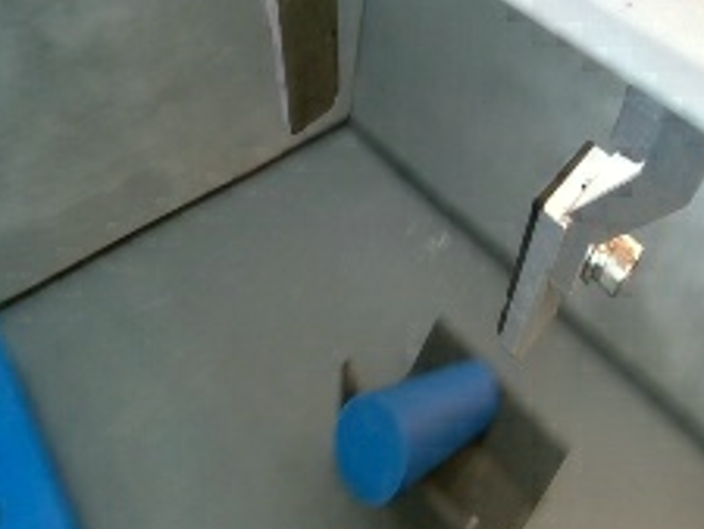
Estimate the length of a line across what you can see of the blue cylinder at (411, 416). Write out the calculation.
Physical size: about 4.9 cm
Edges: (391, 387), (443, 461)
Size in the image = sqrt((443 - 391)^2 + (461 - 387)^2) = 90 px
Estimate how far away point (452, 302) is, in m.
0.450
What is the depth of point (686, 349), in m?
0.398
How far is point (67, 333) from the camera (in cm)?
39.3
